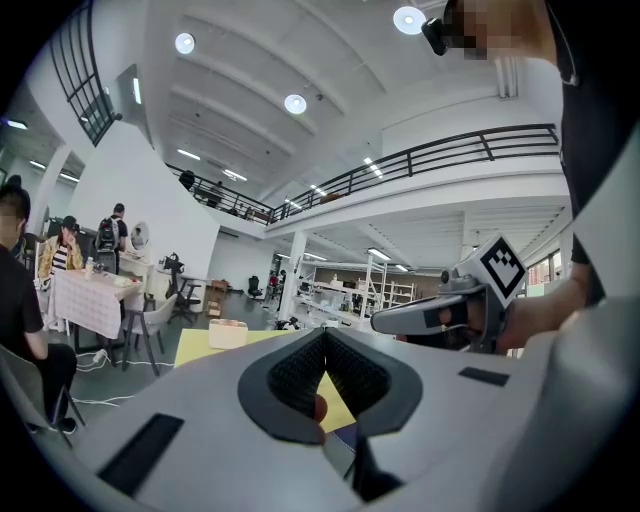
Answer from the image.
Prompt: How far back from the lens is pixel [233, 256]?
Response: 5776 mm from the camera.

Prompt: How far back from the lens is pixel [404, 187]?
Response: 1891 mm from the camera.

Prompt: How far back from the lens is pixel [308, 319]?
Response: 3151 mm from the camera.

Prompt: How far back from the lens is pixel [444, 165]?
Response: 1730 mm from the camera.

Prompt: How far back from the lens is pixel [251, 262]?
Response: 6353 mm from the camera.

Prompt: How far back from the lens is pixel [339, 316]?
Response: 2359 mm from the camera.

